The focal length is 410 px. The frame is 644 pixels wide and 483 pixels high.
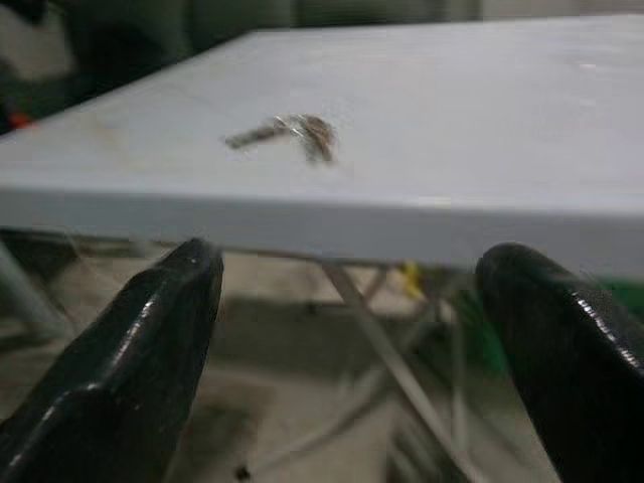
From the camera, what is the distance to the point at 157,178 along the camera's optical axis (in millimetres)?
281

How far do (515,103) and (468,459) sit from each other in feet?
2.182

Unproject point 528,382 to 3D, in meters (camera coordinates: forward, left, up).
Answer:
(0.080, -0.040, -0.028)

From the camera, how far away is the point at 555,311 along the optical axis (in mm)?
71

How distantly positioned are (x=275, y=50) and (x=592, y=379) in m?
0.719

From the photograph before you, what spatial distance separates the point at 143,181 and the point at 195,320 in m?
0.236

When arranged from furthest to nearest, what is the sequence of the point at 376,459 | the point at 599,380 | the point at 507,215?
the point at 376,459 → the point at 507,215 → the point at 599,380

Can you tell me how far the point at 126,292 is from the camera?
0.229 ft

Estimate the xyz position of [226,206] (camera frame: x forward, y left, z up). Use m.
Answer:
(0.273, 0.063, 0.021)

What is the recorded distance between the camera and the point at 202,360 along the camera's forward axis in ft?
0.272

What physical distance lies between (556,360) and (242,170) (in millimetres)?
234

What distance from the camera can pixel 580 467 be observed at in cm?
6.6

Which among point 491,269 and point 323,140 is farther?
point 323,140

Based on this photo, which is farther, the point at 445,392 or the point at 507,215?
the point at 445,392

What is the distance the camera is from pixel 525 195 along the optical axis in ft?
0.720

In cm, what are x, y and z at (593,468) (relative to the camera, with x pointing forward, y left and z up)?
(6.4, -4.2, -3.6)

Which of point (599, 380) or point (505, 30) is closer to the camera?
point (599, 380)

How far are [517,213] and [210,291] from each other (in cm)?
18.8

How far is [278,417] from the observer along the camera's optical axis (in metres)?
0.893

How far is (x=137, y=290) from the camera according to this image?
70 millimetres

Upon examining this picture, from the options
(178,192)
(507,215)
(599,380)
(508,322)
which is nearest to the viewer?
(599,380)

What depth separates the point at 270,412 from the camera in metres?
0.905
